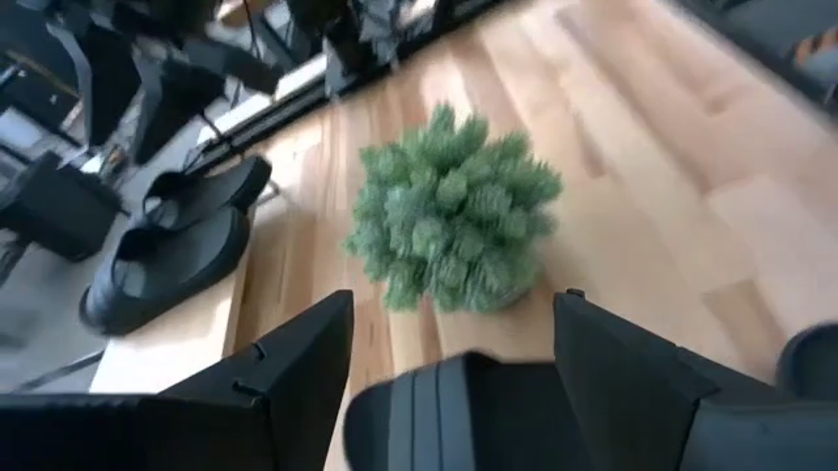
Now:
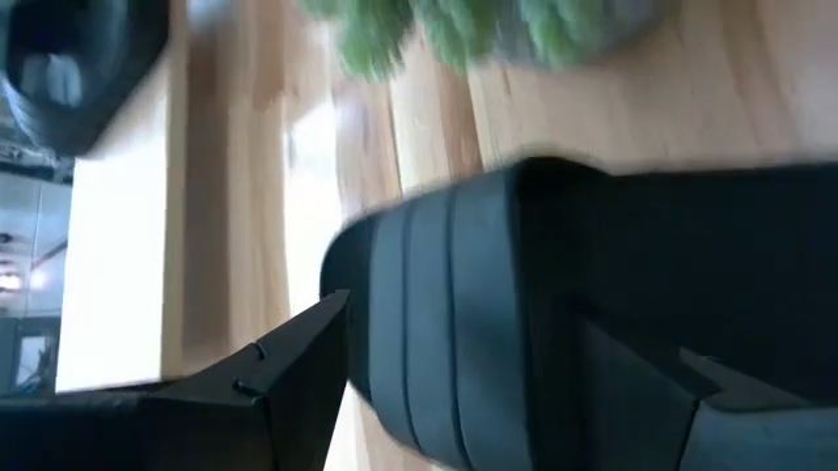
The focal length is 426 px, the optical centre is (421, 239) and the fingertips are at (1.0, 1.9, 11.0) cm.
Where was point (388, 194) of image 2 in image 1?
[385, 374]
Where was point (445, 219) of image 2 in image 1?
[435, 381]
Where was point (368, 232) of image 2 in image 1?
[392, 388]
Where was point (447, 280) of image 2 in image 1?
[437, 420]
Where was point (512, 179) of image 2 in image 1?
[465, 358]
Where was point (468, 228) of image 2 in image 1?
[446, 386]
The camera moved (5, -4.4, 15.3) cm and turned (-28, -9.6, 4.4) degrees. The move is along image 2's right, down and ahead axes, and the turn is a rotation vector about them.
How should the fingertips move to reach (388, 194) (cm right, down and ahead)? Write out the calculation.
Match in image 1: (385, 374)
Lens distortion: small
Without the rotation = (385, 374) rotated by (28, 9.6, -4.4) degrees = (460, 160)
Disparity in x = 460 - 388 = 72 px
Pixels from centre = 460 - 421 = 39 px
Depth = (focal length * move right - pixels from centre * move ahead) / disparity = (426 * 5 - 39 * 15.3) / 72 = (2130 - 596.7) / 72 = 1533.3 / 72 = 21.3 cm
Right of the camera = (x - centre x) * depth / focal length = (388 - 421) * 21.3 / 426 = -1.6 cm
Down from the camera = (y - centre y) * depth / focal length = (194 - 239) * 21.3 / 426 = -2.2 cm
Offset = (right, down, depth) - fingertips = (-1.6, -2.2, 21.3) - (1.0, 1.9, 11.0) = (-2.6, -4.1, 10.3) cm
Between the fingers? no
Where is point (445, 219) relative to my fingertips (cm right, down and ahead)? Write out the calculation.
Match in image 1: (435, 381)
Lens distortion: small
Without the rotation = (435, 381) rotated by (28, 9.6, -4.4) degrees = (510, 163)
Disparity in x = 510 - 445 = 65 px
Pixels from centre = 510 - 421 = 89 px
Depth = (focal length * move right - pixels from centre * move ahead) / disparity = (426 * 5 - 89 * 15.3) / 65 = (2130 - 1361.7) / 65 = 768.3 / 65 = 11.8 cm
Right of the camera = (x - centre x) * depth / focal length = (445 - 421) * 11.8 / 426 = 0.7 cm
Down from the camera = (y - centre y) * depth / focal length = (219 - 239) * 11.8 / 426 = -0.6 cm
Offset = (right, down, depth) - fingertips = (0.7, -0.6, 11.8) - (1.0, 1.9, 11.0) = (-0.3, -2.5, 0.8) cm
Between the fingers? no
